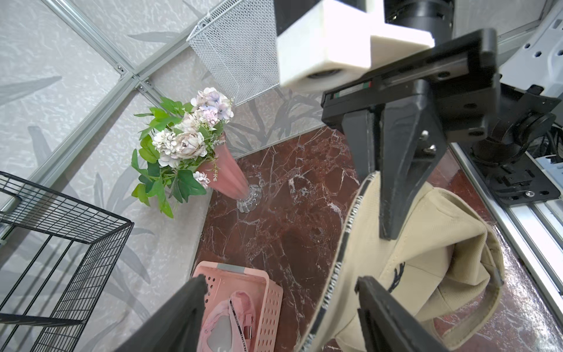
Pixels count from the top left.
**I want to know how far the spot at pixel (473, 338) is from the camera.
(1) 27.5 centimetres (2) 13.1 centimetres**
1

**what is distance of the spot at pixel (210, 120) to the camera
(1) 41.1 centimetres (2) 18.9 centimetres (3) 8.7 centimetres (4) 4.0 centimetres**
1

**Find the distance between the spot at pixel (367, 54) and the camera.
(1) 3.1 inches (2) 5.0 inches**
1

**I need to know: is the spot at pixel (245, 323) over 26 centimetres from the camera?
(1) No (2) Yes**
2

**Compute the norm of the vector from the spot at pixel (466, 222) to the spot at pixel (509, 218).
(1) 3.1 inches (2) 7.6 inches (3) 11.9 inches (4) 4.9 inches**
3

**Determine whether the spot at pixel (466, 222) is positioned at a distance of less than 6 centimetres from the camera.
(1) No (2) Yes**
1

